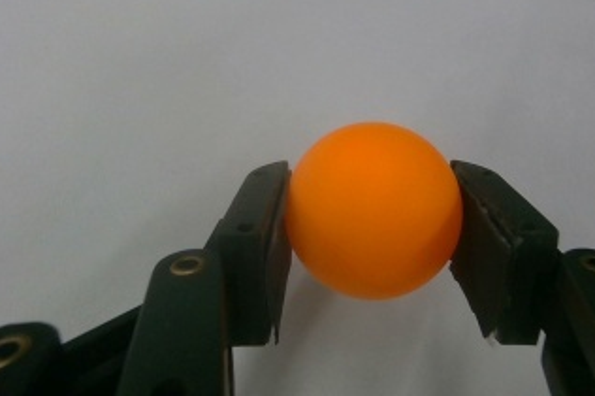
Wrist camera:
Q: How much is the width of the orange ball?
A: approx. 3.4 cm
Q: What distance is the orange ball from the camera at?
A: approx. 7.0 cm
